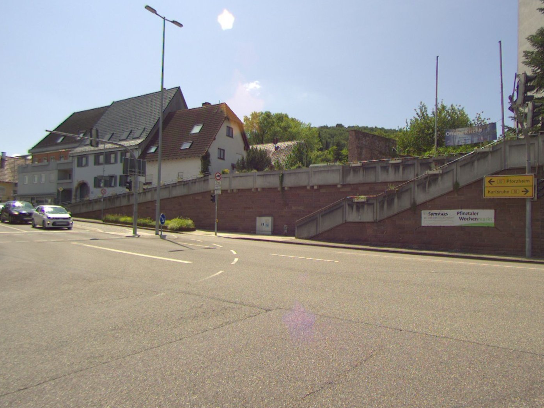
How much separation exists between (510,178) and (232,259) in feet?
44.6

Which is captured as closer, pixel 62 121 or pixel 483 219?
pixel 483 219

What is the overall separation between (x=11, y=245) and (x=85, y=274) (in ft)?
26.1

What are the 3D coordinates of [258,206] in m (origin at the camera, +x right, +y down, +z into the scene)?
(-1.05, 0.18, 30.75)

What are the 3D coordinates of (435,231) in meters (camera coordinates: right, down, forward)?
(8.58, 1.36, 19.85)

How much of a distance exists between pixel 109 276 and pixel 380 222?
1653 centimetres

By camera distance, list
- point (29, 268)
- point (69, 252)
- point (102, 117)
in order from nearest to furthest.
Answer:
point (29, 268) → point (69, 252) → point (102, 117)

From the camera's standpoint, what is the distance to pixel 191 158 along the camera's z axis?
137 ft

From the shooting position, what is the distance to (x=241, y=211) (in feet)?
104

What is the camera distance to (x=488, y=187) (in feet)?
58.1

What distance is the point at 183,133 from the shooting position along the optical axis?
4433cm

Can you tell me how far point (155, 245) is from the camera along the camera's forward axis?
1546 centimetres

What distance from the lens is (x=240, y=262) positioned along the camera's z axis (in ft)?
35.5

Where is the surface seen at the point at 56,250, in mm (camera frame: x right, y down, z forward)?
(-7278, 1522, 13277)

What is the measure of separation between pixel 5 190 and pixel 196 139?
47.7 meters

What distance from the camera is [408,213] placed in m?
20.8

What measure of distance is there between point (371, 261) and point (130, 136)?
141 ft

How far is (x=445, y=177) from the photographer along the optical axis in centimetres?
1952

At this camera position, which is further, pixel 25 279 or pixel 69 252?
pixel 69 252

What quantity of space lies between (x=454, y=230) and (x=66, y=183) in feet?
168

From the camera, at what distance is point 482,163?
59.8 feet

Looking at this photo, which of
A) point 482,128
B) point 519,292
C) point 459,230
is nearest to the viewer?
point 519,292

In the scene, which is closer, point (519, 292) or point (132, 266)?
point (519, 292)
